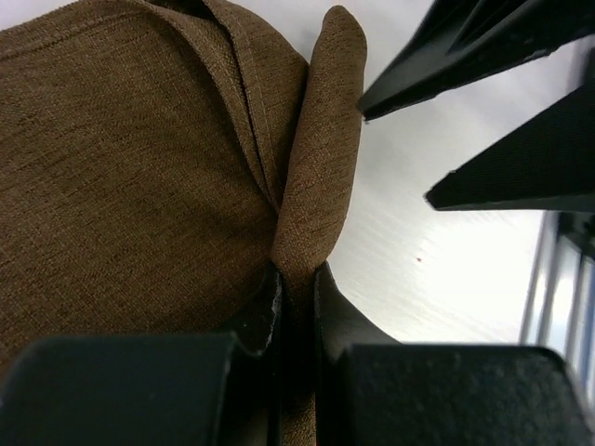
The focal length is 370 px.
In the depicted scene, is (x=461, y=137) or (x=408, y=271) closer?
(x=408, y=271)

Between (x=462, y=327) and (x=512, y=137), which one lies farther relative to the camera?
(x=462, y=327)

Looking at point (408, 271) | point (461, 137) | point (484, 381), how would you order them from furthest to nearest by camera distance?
1. point (461, 137)
2. point (408, 271)
3. point (484, 381)

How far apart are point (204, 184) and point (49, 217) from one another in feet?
0.180

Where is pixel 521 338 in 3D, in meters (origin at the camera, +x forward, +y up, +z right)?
(0.224, -0.071, 0.135)

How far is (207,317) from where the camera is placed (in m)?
0.140

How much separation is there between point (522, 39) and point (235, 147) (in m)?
0.106

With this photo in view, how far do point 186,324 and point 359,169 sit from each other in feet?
0.369

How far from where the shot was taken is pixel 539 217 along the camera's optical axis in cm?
25.4

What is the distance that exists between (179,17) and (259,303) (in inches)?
4.66

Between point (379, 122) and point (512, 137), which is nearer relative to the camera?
point (512, 137)

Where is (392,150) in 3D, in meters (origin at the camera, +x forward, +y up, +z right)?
(0.203, 0.042, 0.050)

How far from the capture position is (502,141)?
0.480 feet

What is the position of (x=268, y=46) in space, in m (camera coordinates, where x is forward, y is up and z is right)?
(0.160, 0.078, -0.015)

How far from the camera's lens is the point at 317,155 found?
0.142 meters

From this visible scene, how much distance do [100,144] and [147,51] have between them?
0.141 feet

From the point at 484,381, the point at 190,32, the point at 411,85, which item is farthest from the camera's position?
the point at 190,32

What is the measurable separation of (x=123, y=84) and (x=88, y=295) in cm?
8.1

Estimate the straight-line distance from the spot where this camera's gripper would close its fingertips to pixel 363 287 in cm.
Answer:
4.5

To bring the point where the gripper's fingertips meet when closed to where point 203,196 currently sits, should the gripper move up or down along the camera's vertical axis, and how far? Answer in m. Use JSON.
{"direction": "up", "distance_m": 0.030}

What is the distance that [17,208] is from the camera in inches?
4.79

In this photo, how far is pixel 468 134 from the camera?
0.768 ft

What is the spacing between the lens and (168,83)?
147mm

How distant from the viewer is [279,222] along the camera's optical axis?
140mm

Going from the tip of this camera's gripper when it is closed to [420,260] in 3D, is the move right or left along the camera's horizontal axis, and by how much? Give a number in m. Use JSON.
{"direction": "right", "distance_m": 0.066}

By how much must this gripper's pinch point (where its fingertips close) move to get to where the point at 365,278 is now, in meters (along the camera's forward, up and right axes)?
(0.032, -0.008, 0.033)

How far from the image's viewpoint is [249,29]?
0.156m
